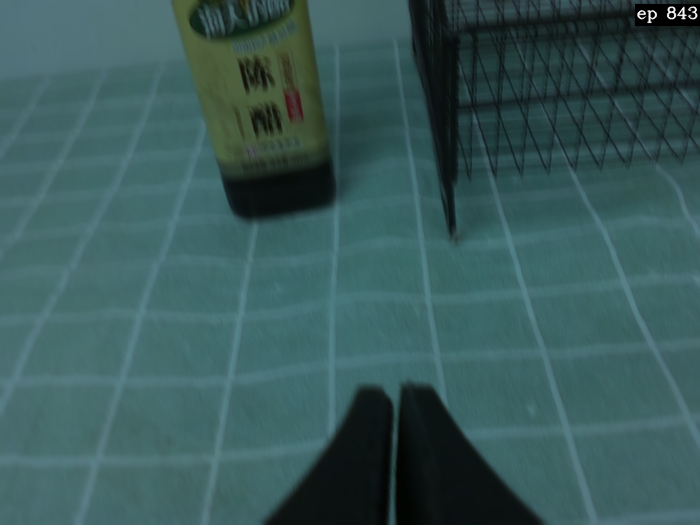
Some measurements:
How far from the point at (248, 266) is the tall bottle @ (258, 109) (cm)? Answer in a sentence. The distance of the tall bottle @ (258, 109) from the point at (248, 266) is about 8.4 cm.
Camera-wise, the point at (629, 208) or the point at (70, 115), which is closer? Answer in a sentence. Of the point at (70, 115) and the point at (629, 208), the one nearer the lens is the point at (629, 208).
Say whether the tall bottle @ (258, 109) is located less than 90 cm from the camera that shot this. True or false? True.
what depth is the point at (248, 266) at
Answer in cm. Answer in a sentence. Measured from the camera, the point at (248, 266) is 36.0 cm away.
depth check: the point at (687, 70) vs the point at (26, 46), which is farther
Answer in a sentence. Of the point at (687, 70) and the point at (26, 46), the one sitting further away is the point at (26, 46).
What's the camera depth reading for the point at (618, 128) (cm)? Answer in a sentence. The estimated depth of the point at (618, 128) from the camera is 42.2 cm.
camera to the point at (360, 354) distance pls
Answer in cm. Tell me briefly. The scene depth at the point at (360, 354) is 30.6 cm.
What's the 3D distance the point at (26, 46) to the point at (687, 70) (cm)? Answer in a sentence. Taking depth into account, the point at (26, 46) and the point at (687, 70) are 50.9 cm apart.
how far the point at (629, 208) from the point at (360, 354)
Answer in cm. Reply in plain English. Straight-line distance, the point at (629, 208) to the point at (360, 354): 17.8 cm.
